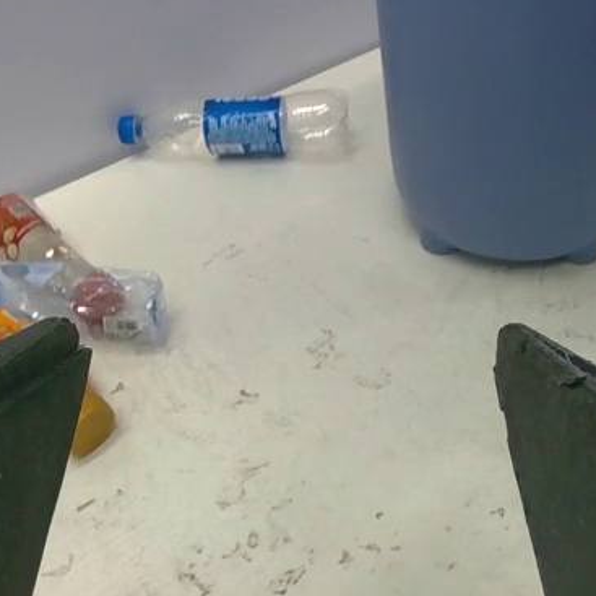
Prompt: In the real world, how long is the blue label at (244, 117)?
Response: 7.5 centimeters

Prompt: How wide is the blue label at (244, 117), for grasping purposes?
Response: 5.3 centimeters

Prompt: I want to know how far the blue label at (244, 117) is from the camera.
Response: 68.1 centimeters

